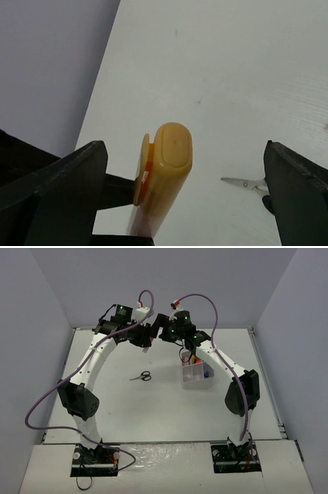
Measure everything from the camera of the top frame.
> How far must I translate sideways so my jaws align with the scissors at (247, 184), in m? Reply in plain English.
Seen from the wrist camera, the scissors at (247, 184) is offset from the fingertips by 0.081m right.
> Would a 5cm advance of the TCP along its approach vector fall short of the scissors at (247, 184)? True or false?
True.
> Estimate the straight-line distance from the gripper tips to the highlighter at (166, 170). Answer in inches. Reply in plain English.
The highlighter at (166, 170) sits 1.3in from the gripper's fingertips.
